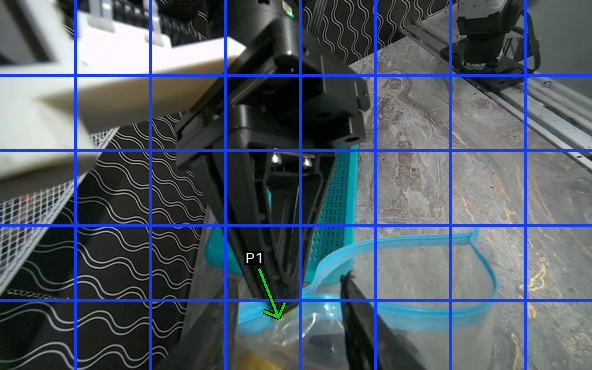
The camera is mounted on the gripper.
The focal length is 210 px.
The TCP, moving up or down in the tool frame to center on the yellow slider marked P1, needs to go 1.5 centimeters down.
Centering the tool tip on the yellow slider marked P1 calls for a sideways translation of 0.6 centimeters left.
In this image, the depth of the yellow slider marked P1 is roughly 9.9 centimeters.
